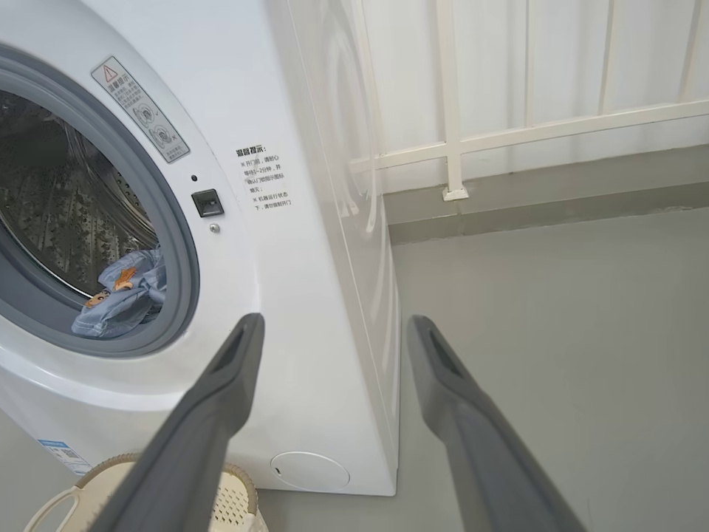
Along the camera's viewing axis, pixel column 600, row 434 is 49.4 cm out.
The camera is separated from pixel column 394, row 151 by 95.9 cm.
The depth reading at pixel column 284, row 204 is 25.7 cm.
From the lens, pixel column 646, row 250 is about 76.6 cm away.
